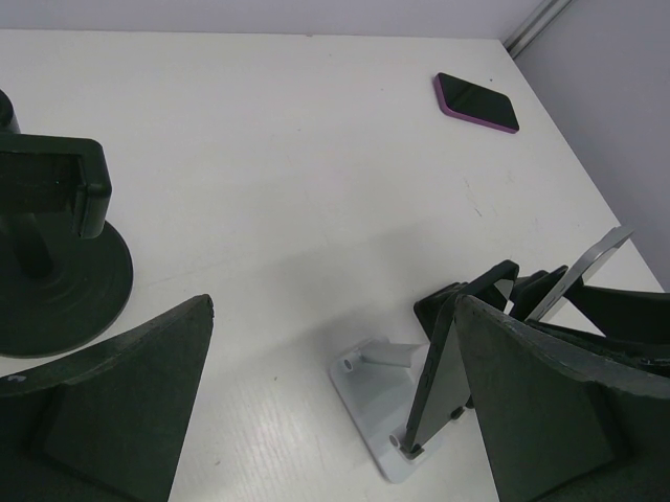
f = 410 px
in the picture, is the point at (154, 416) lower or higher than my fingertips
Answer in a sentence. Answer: In the picture, the point at (154, 416) appears lower than the fingertips.
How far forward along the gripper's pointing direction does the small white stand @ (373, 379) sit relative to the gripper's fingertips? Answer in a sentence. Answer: The approach-axis offset between the TCP and the small white stand @ (373, 379) is 6.2 centimeters.
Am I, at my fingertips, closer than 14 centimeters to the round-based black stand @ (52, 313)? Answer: nope
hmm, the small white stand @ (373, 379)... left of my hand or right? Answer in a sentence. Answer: To grasp the small white stand @ (373, 379), the jaws have to slide right.
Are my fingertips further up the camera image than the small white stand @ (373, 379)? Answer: Yep.
